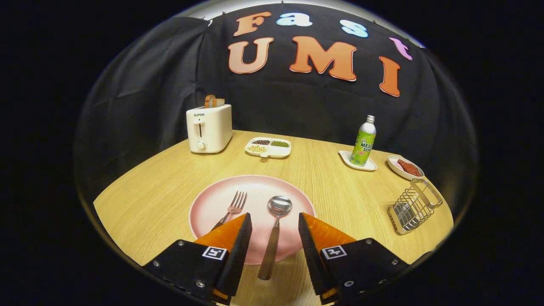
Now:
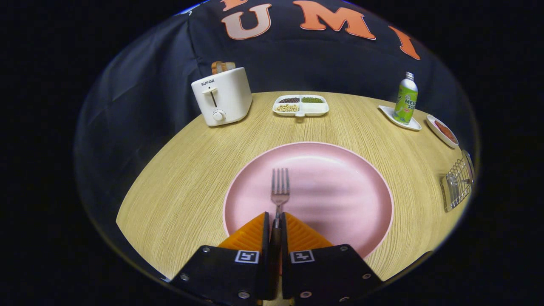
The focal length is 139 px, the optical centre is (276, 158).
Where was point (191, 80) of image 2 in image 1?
[186, 105]
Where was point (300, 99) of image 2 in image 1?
[270, 142]
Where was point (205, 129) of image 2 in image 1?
[188, 154]
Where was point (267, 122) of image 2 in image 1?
[238, 157]
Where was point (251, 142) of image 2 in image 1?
[222, 171]
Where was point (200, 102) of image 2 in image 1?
[189, 130]
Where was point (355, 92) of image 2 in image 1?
[323, 138]
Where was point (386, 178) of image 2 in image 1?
[323, 207]
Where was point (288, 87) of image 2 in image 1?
[265, 129]
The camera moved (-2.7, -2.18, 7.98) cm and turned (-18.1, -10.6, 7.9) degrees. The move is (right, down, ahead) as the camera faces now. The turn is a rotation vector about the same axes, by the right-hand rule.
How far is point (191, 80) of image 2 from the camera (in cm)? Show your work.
Match in image 1: (186, 105)
Lens distortion: too large to triangulate
Estimated depth ≈ 60.8 cm
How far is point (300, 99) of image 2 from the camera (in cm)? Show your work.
Match in image 1: (270, 142)
Lens distortion: too large to triangulate
Estimated depth ≈ 41.8 cm
